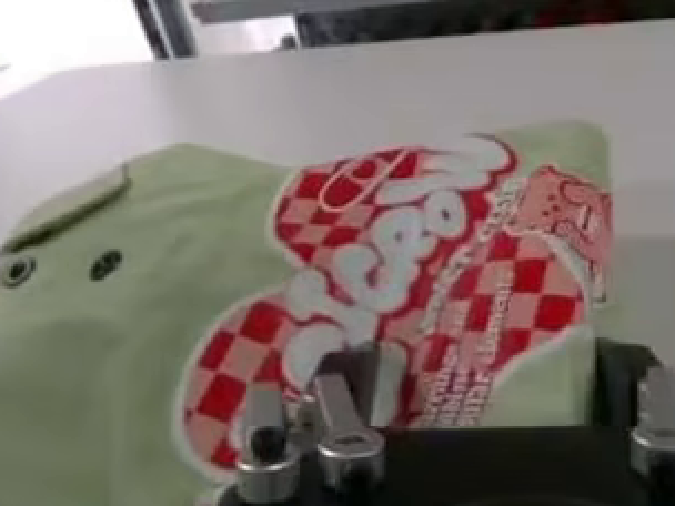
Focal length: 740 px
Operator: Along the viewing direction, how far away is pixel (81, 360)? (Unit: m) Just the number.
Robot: 0.254
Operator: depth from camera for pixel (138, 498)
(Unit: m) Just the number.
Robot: 0.216
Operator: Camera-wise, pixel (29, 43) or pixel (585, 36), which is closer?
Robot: pixel (585, 36)
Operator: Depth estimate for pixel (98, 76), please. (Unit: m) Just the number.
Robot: 0.724
